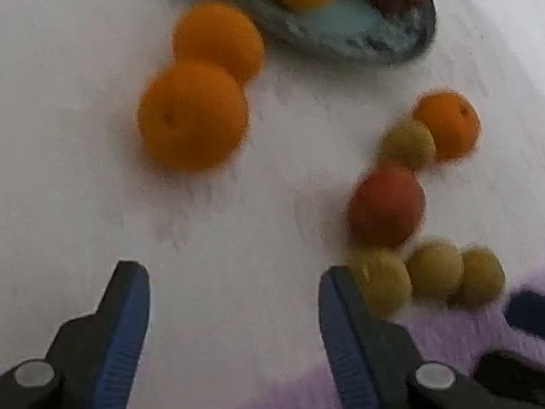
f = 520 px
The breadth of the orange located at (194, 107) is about 1.3 inches.
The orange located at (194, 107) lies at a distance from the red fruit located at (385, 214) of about 3.1 inches.
